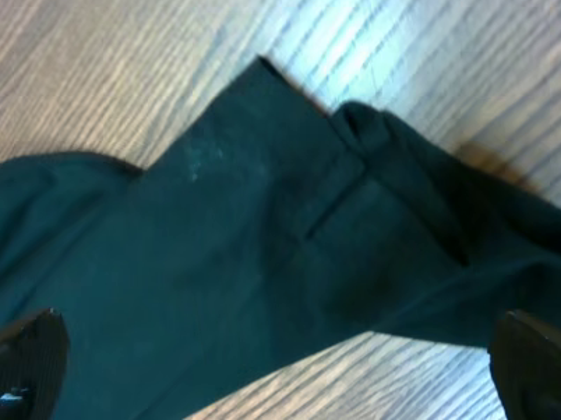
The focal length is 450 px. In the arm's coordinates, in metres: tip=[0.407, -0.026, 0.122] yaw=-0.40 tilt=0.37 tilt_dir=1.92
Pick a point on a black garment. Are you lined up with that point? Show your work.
Black garment: pixel (304, 232)
Spot straight below the gripper: (347, 198)
Gap right in the image: about -0.020 m
Gap up in the image: about -0.018 m
Image right, in the arm's axes = (cos(yaw), sin(yaw)) = (cos(-0.40), sin(-0.40)) = (0.921, -0.389)
Image up, in the arm's axes = (-sin(yaw), cos(yaw)) = (0.389, 0.921)
Move = gap right * image right + gap up * image up = -0.020 * (0.921, -0.389) + (-0.018) * (0.389, 0.921) = (-0.025, -0.009) m
Goal = tip + move = (0.407, -0.026) + (-0.025, -0.009) = (0.382, -0.035) m
Length of the move = sqrt((-0.025)^2 + (-0.009)^2) = 0.027 m
Lined up (within 0.02 m)? 0.027 >= 0.02, so no
